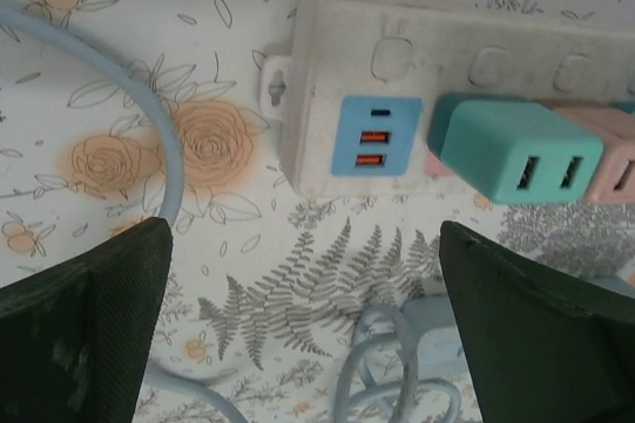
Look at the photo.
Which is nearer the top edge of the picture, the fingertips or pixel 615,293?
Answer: the fingertips
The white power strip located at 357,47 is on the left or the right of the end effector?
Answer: right
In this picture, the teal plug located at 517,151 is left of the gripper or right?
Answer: right
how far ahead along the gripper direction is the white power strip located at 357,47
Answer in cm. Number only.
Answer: 5.7
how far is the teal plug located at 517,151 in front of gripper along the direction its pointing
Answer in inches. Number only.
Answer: 0.7
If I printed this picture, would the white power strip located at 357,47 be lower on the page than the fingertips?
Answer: no
